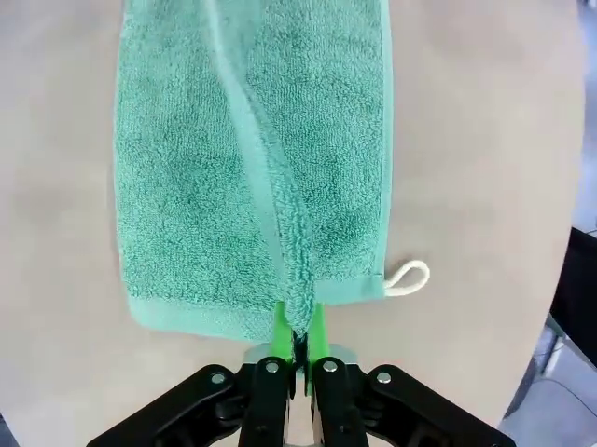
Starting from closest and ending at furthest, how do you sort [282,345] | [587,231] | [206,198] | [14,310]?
1. [282,345]
2. [206,198]
3. [14,310]
4. [587,231]

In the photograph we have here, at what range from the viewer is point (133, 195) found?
0.201m

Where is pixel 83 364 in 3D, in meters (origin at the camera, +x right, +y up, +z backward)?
(-0.187, -0.116, -0.234)

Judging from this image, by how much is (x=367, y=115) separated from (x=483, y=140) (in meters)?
0.086

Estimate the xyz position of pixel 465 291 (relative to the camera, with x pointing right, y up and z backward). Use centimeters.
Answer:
(12.4, -4.6, -23.1)

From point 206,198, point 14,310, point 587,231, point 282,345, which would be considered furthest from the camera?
point 587,231

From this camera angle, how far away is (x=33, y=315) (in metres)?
0.221

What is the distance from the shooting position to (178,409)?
82mm

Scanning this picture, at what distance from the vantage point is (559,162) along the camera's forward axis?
211 millimetres

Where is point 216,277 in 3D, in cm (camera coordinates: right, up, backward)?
(-5.0, -2.9, -19.9)

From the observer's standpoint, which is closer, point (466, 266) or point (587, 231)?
point (466, 266)

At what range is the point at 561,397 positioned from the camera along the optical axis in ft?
4.732

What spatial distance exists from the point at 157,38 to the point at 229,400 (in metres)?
0.204

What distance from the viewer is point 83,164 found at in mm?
195

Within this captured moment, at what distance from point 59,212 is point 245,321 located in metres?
0.157

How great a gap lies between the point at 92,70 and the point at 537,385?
2109mm

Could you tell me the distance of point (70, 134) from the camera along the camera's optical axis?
189 mm

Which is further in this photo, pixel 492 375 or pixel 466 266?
pixel 492 375

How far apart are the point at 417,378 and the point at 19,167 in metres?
0.358

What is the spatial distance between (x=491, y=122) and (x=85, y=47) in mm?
287

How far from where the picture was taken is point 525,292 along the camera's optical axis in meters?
0.236

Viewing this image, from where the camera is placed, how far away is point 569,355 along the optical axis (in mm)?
1356

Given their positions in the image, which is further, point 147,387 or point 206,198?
point 147,387
